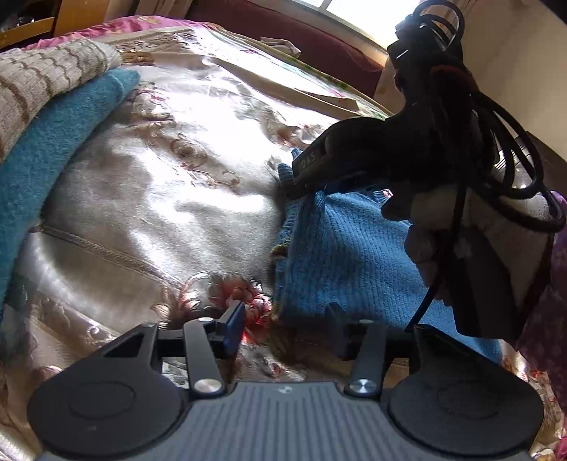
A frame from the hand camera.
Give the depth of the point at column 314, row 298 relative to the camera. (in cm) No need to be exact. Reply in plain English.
The camera is separated from the point at column 314, row 298 by 17 cm.
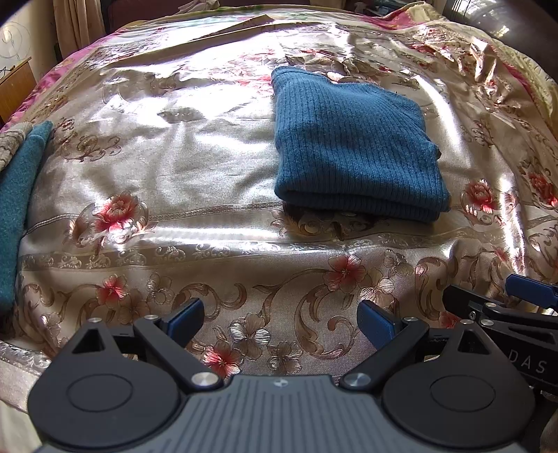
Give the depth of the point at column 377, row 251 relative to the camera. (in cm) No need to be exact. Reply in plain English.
The camera is separated from the point at column 377, row 251 by 18 cm.
